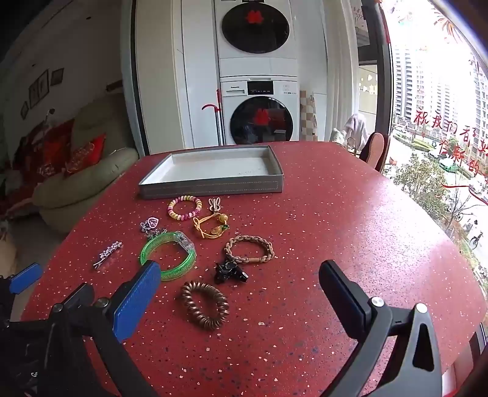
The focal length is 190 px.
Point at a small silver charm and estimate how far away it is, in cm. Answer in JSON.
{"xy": [117, 244], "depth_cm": 24.5}
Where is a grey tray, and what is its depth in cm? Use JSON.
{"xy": [236, 170], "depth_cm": 43.9}
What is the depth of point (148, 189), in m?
0.35
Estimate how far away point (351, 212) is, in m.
0.28
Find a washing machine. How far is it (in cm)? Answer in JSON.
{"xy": [249, 55], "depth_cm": 103.3}
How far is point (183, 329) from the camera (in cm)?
14.7
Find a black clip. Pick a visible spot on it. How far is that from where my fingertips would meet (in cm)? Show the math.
Where the fingertips would meet: at (240, 260), depth ≈ 12.9 cm
Black clip: at (227, 270), depth ≈ 19.0 cm
Ahead = object depth - fingertip depth = 19.0 - 12.9 = 6.1 cm
Right of the fingertips ≈ -1.3 cm
Down from the fingertips ≈ 2.9 cm
Straight-line distance = √(ahead² + right² + down²) = √(6.1² + (-1.3)² + 2.9²) = 6.9 cm
